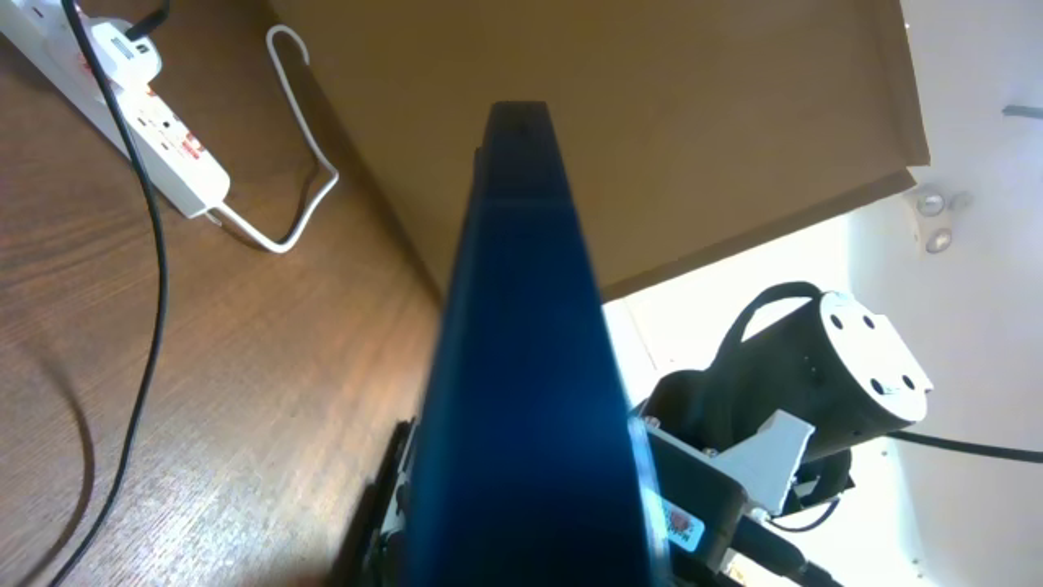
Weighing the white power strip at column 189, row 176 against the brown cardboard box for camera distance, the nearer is the white power strip.
